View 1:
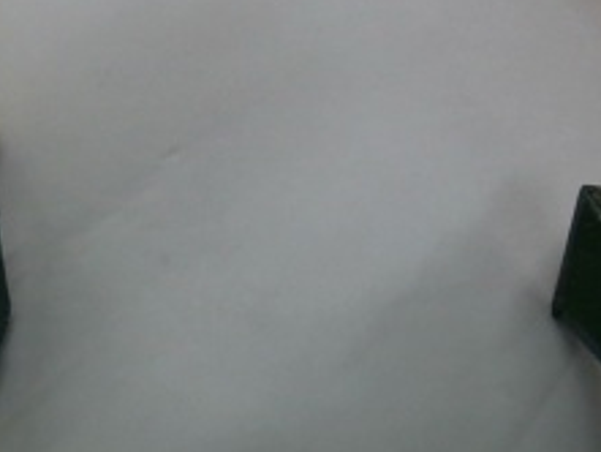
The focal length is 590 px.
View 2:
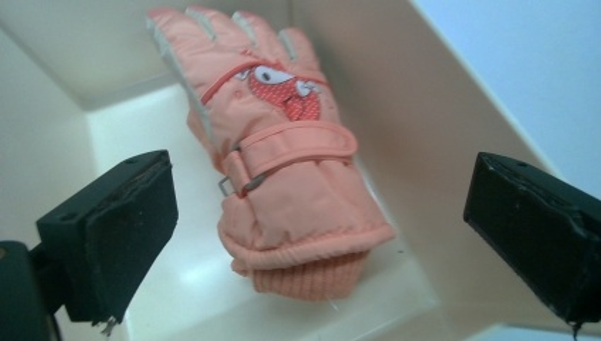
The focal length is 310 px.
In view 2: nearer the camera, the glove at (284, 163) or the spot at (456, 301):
glove at (284, 163)
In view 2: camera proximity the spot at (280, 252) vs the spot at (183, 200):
spot at (280, 252)
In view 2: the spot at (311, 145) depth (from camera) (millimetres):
155
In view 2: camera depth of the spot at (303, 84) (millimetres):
177
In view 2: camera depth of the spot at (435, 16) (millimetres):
329
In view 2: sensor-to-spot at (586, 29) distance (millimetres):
325
